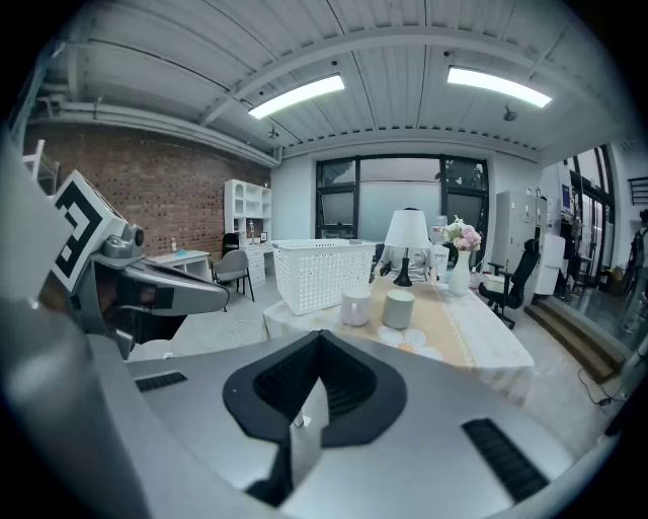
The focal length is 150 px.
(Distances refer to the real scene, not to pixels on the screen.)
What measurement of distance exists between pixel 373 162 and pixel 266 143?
230.2cm

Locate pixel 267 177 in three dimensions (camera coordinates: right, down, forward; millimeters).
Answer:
(-1344, -1900, 3313)

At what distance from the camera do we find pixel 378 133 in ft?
7.367

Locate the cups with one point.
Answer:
(355, 307)

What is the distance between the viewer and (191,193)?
188.1 cm

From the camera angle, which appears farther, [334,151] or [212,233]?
[334,151]

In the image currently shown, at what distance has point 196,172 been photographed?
1.880 meters

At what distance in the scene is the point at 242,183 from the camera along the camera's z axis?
8.093 ft

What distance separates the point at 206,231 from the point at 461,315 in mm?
3130

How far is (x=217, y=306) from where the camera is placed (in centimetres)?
13.8

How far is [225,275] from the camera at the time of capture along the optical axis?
1.778 metres

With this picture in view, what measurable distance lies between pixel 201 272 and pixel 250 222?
1.252 meters

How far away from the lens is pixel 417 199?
2.541 metres

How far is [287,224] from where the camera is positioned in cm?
337.2

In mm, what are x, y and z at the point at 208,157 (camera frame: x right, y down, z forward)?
(-1987, -1710, 1981)

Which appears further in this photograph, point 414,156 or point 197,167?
point 414,156

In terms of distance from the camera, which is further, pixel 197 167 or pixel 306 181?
pixel 306 181

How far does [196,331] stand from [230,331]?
40.6 cm
